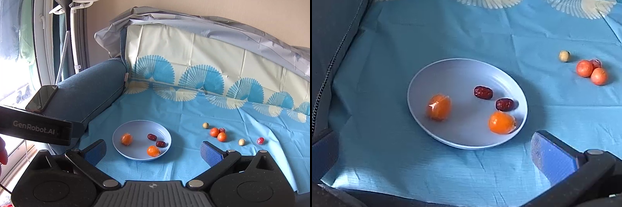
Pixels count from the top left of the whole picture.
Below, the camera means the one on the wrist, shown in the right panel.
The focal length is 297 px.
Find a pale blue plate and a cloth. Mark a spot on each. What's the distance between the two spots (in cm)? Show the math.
Pale blue plate: pixel (434, 74), depth: about 51.9 cm
Cloth: pixel (485, 34), depth: about 66.1 cm
Gap in the image plane: about 14.2 cm
Depth gap = 66.1 - 51.9 = 14.2 cm
Straight-line distance = sqrt(gap in the image plane^2 + depth gap^2) = sqrt(14.2^2 + 14.2^2) = 20.1 cm
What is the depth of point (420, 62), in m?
0.57
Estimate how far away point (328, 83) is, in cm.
46.1
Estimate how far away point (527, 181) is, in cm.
38.7
